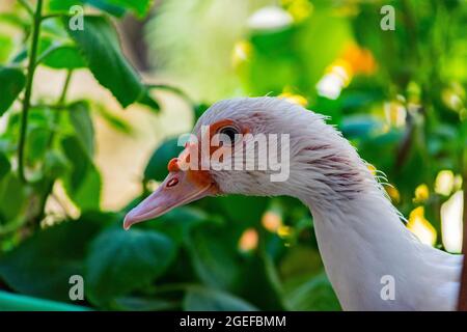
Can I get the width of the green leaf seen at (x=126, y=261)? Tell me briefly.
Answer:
1.9 in wide.
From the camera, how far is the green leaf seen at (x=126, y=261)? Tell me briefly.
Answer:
I'd estimate 38.6 in.
